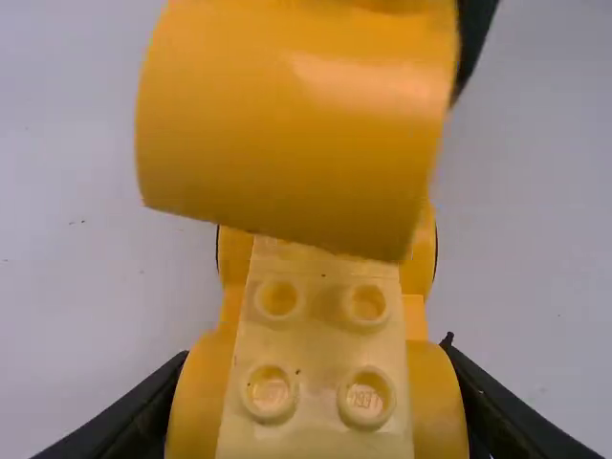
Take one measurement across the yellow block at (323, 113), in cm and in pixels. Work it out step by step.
Real size ≈ 3.1 cm
Opposite edges: (140, 82), (440, 134)
Apparent size = √((440 - 140)² + (134 - 82)²) = 304 px
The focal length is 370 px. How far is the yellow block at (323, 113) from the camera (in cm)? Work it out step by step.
Depth = focal length · real size / apparent size = 370 · 3.1 / 304 = 3.8 cm
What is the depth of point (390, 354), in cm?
6.5
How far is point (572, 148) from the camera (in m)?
0.160
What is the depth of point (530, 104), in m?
0.177
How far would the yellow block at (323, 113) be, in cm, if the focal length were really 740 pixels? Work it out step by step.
Depth = focal length · real size / apparent size = 740 · 3.1 / 304 = 7.5 cm
